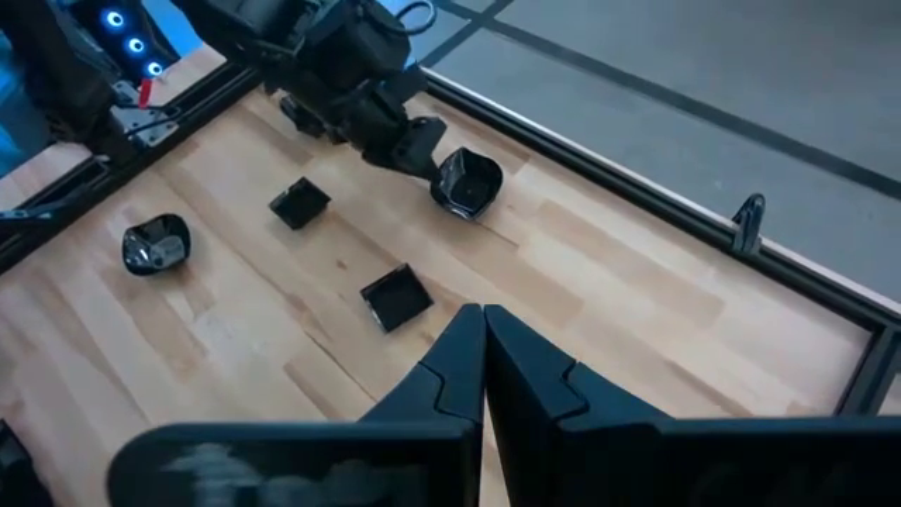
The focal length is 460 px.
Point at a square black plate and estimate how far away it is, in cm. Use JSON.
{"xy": [399, 300], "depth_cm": 51.0}
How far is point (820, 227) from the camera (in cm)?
139.7
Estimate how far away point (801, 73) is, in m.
1.726
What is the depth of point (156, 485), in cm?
3.4
